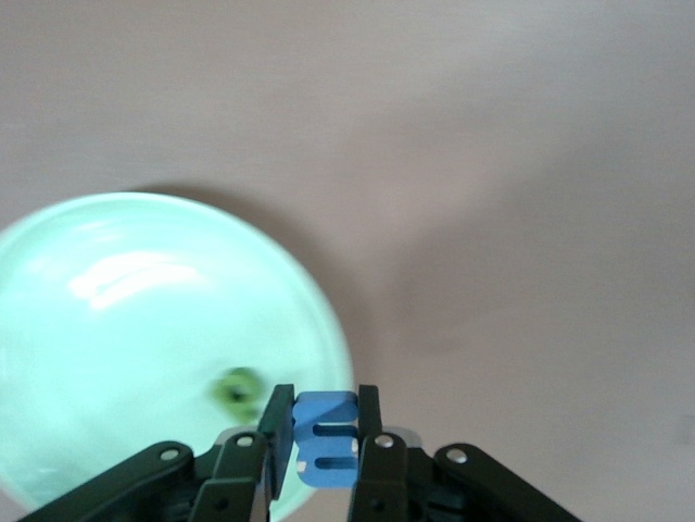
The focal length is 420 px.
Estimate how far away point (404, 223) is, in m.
0.223
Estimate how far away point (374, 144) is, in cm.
21.3
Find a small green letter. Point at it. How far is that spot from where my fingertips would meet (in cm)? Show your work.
Where the fingertips would meet: at (324, 425), depth ≈ 16.4 cm
Small green letter: at (237, 387), depth ≈ 23.2 cm
Forward = object depth − fingertip depth = 23.2 − 16.4 = 6.8 cm
Right of the fingertips ≈ -5.3 cm
Down from the fingertips ≈ 0.5 cm
Distance = √(forward² + right² + down²) = √(6.8² + (-5.3)² + 0.5²) = 8.6 cm
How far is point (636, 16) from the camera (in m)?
0.202
